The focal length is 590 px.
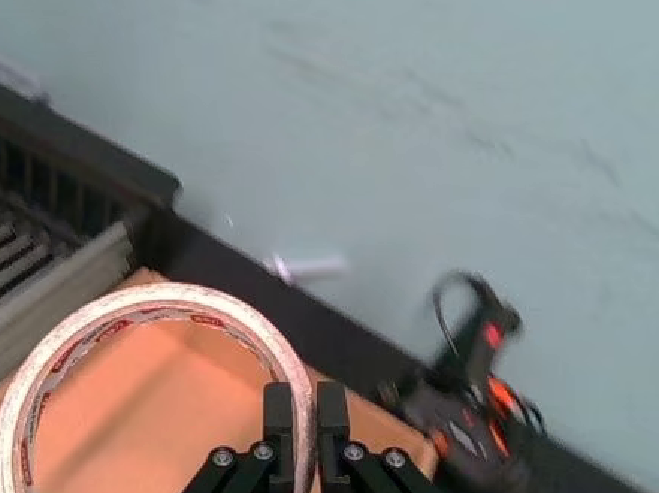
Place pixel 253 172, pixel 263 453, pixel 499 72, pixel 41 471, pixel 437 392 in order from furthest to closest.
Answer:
pixel 253 172 > pixel 437 392 > pixel 499 72 > pixel 41 471 > pixel 263 453

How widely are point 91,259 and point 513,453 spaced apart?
0.267 meters

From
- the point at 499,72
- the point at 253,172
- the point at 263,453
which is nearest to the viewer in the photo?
the point at 263,453

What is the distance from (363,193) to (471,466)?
18.3 cm

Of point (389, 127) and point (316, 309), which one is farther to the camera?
point (316, 309)

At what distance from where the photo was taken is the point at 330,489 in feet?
0.502

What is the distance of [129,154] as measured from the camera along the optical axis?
0.375 m

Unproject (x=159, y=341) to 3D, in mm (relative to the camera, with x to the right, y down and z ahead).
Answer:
(-111, 62, 378)

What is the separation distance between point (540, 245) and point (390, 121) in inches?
4.74

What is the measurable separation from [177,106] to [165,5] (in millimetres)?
76

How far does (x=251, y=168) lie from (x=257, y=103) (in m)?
0.052

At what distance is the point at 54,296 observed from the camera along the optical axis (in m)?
0.302

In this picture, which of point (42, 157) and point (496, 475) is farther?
point (42, 157)

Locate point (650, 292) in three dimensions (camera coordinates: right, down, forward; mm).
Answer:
(187, 26, 358)

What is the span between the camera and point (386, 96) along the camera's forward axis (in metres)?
0.371

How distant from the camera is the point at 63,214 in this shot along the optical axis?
1.310ft

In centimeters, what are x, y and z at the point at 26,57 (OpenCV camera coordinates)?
(-27.0, -16.8, 49.5)

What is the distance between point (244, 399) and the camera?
366 mm

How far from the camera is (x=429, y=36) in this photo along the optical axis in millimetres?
343

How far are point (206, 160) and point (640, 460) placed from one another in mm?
372

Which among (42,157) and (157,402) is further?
(42,157)

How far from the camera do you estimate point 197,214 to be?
488 millimetres

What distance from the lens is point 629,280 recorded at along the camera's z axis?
36.0 cm
